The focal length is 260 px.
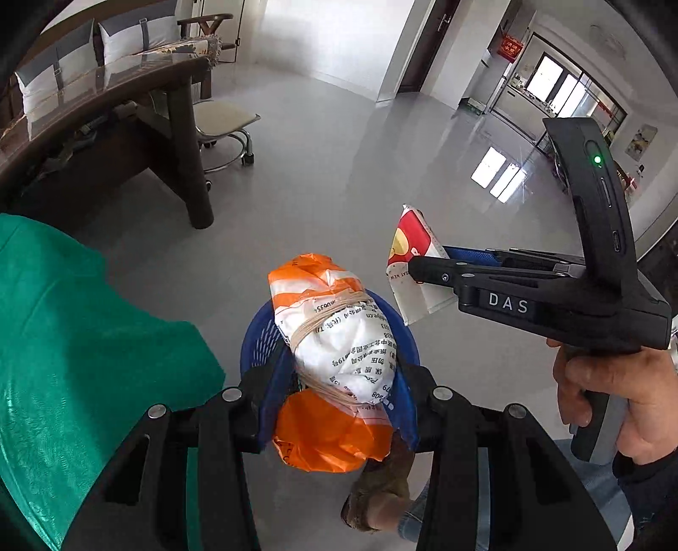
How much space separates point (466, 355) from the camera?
0.697 meters

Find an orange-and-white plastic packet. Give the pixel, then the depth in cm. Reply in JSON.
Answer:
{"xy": [335, 339], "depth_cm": 9.8}

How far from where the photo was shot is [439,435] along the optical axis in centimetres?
6.1

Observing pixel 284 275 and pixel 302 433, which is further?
pixel 284 275

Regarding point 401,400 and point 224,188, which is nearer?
point 401,400

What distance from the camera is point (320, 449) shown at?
0.287 feet

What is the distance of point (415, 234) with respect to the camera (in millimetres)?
181

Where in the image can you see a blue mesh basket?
(254,339)

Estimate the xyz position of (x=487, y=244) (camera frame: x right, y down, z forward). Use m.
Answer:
(0.664, -0.177, 1.021)

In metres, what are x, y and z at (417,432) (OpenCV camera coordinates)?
(0.022, 0.043, 0.063)

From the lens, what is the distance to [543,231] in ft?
4.511

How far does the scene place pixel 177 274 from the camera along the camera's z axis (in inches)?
23.16

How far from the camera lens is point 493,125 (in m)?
2.728

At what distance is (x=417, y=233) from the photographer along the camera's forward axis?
0.180 metres

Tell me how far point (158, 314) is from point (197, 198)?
0.322m

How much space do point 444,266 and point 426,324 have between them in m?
0.610

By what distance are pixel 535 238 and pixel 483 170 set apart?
0.618 metres

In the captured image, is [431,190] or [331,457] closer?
[331,457]

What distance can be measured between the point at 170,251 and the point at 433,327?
0.788 m

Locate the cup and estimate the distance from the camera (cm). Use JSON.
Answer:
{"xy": [413, 250], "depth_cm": 18.2}
